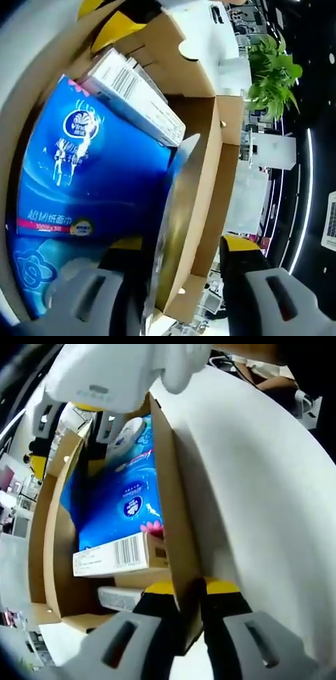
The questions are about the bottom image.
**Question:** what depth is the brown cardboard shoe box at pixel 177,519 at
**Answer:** ~12.2 centimeters

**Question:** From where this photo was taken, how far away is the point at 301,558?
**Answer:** ~9.9 centimeters

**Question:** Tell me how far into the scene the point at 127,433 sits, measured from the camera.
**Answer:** ~19.2 centimeters

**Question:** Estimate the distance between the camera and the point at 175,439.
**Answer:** ~23.0 centimeters

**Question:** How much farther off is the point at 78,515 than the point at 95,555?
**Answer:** ~4.5 centimeters

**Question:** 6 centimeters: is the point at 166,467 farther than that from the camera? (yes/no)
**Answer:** yes

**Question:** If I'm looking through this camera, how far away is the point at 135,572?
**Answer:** ~11.4 centimeters

